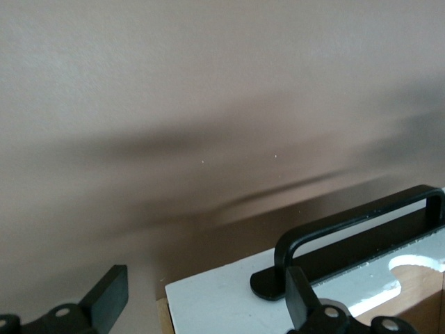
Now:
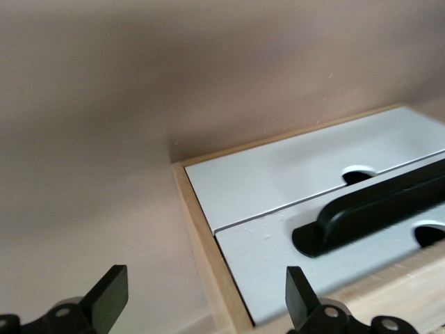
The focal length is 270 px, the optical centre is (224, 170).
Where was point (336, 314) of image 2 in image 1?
on the gripper
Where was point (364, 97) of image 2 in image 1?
hidden
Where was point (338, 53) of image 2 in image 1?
[302, 194]
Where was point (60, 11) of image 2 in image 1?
[75, 185]
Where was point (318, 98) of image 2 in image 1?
hidden
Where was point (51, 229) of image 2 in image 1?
out of view
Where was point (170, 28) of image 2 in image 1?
[159, 189]
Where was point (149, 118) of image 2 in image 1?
[137, 259]
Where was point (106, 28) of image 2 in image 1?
[108, 193]
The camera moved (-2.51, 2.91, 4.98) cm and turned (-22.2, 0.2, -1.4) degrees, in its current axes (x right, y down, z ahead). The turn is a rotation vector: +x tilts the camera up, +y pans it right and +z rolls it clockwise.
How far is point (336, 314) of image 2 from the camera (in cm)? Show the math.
Same point in image 1: it moves with the camera, so can't triangulate
Estimated depth ≈ 10.1 cm
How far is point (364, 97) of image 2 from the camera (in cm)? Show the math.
Same point in image 1: hidden, so can't triangulate
Estimated depth ≈ 37.1 cm
